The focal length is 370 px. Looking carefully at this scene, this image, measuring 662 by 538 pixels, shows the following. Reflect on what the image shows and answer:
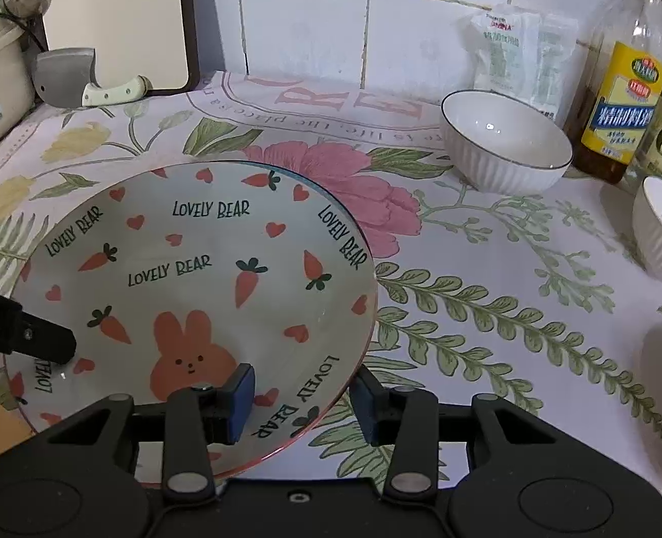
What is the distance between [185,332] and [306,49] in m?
0.375

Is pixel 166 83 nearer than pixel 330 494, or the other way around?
pixel 330 494

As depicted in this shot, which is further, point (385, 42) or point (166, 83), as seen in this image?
point (166, 83)

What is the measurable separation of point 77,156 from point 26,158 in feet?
0.334

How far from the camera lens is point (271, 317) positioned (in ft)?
0.596

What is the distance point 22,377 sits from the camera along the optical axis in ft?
0.391

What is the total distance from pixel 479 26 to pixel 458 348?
1.016 ft

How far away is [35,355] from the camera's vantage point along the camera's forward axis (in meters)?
0.123

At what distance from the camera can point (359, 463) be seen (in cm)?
17.2

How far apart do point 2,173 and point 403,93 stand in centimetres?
51.6

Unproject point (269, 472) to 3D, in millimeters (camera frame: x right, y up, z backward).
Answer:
(-29, -102, -168)

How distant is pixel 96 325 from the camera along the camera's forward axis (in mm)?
167

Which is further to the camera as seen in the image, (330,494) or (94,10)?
(94,10)

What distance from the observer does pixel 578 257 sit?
268mm

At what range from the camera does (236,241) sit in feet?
0.681

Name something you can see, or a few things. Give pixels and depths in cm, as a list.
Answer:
- packet (519, 54): 30.2 cm

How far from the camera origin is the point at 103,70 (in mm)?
401

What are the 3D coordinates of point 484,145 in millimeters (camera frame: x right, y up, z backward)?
(143, 115, -317)
